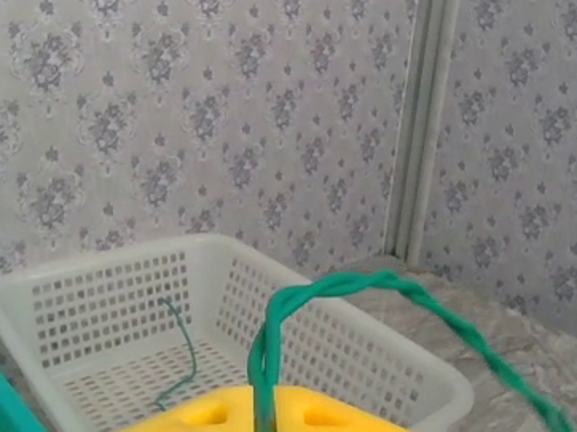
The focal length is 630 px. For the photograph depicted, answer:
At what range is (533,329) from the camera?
2.502 ft

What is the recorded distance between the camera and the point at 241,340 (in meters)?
0.641

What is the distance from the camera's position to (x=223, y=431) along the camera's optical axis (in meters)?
0.077

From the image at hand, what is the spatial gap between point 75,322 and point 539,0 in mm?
655

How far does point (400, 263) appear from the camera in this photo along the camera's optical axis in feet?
2.974

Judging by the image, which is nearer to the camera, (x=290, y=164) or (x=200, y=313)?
(x=200, y=313)

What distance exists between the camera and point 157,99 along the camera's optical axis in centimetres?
61.4

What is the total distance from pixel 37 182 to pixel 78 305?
123 mm

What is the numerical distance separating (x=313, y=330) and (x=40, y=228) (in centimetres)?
26.8

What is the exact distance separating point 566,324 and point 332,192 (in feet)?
1.138

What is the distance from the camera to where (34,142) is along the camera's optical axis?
539mm

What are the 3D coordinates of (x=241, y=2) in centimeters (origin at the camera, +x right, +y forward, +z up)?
(-5.0, 64.8, 22.5)

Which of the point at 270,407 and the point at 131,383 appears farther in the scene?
the point at 131,383

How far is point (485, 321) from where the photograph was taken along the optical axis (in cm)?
77.3

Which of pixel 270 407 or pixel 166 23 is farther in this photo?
pixel 166 23

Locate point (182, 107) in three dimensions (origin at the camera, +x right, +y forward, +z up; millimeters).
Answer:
(-110, 638, 112)

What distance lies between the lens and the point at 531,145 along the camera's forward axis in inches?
32.22

